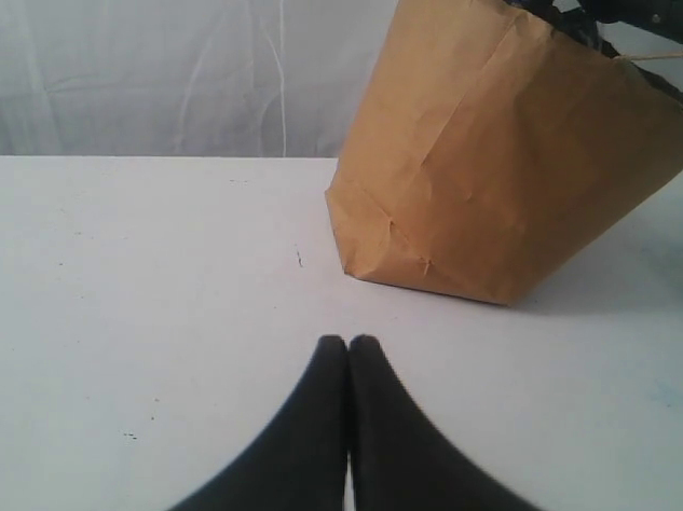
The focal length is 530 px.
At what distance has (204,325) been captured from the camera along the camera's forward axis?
0.407 meters

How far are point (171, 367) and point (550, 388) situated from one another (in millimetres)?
265

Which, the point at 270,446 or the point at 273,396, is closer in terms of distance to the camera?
the point at 270,446

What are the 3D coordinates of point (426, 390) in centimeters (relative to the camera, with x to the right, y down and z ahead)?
(5.8, 9.2, 36.9)

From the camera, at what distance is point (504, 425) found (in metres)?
0.350

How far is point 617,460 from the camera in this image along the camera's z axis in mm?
334

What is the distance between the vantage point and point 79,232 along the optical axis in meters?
0.506

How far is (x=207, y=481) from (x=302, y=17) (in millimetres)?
600

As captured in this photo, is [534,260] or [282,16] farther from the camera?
[282,16]

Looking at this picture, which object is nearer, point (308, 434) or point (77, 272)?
point (308, 434)

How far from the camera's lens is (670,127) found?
0.366m

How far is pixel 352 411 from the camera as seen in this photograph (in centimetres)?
9.2

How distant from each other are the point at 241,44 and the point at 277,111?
0.103m

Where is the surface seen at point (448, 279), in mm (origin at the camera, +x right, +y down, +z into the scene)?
(90, 20, 451)

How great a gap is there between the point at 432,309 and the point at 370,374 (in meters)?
0.365

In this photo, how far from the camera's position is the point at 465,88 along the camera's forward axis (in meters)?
0.376

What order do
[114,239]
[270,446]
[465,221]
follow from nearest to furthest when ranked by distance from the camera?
[270,446], [465,221], [114,239]

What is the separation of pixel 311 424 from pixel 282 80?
0.716 meters

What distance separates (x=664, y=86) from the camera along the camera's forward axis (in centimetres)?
41.4

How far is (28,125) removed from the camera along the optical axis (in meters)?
0.702

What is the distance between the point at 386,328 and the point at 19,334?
0.265 meters

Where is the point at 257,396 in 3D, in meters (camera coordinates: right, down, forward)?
(-0.055, 0.091, 0.350)

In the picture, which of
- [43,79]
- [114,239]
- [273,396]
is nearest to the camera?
[273,396]
